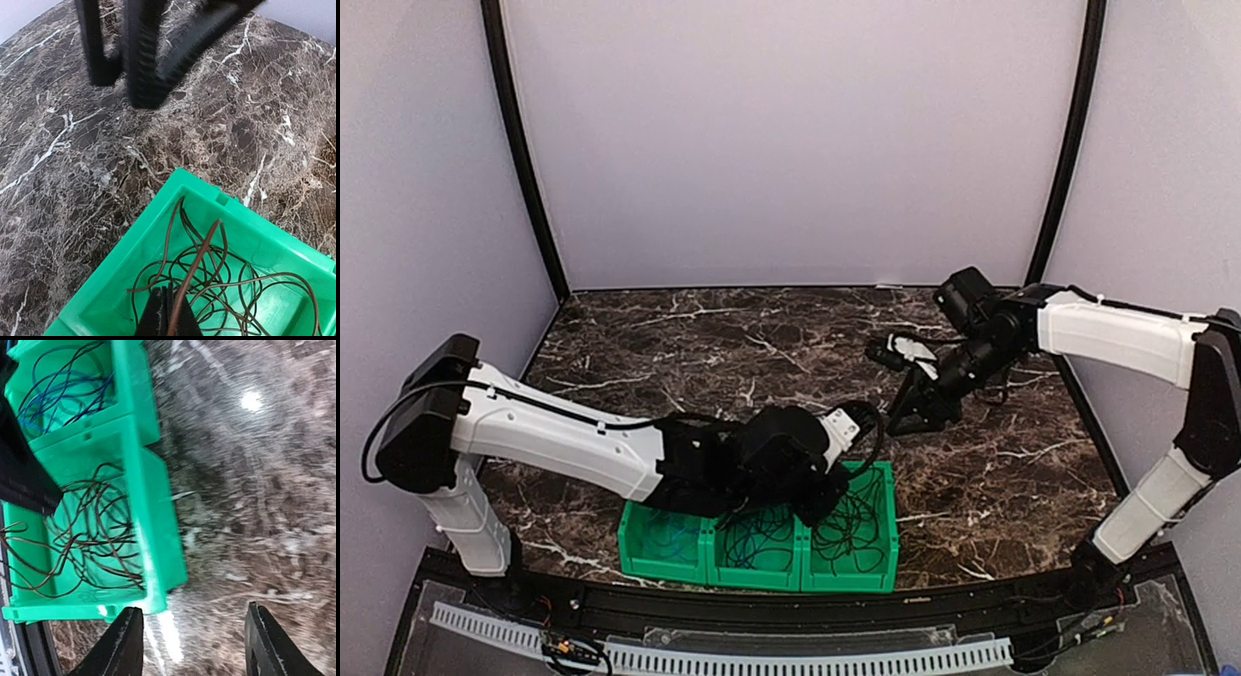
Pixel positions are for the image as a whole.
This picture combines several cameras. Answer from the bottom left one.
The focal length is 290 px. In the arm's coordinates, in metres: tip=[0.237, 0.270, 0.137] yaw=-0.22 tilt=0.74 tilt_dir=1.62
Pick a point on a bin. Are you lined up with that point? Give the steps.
Bin: pixel (146, 480)
Going straight down, the gripper lands at: (234, 580)
Error right in the image ≈ -0.045 m
Error up in the image ≈ 0.067 m
Image right, in the arm's axes = (cos(yaw), sin(yaw)) = (cos(-0.22), sin(-0.22)) = (0.976, -0.218)
Image up, in the arm's axes = (-sin(yaw), cos(yaw)) = (0.218, 0.976)
Move = error right · image right + error up · image up = -0.045 · (0.976, -0.218) + 0.067 · (0.218, 0.976) = (-0.029, 0.075) m
Goal = tip + move = (0.237, 0.270) + (-0.029, 0.075) = (0.208, 0.345) m
Distance to move = √((-0.029)² + 0.075²) = 0.080 m
Lined up (within 0.02 m)? 0.080 ≥ 0.02, so no
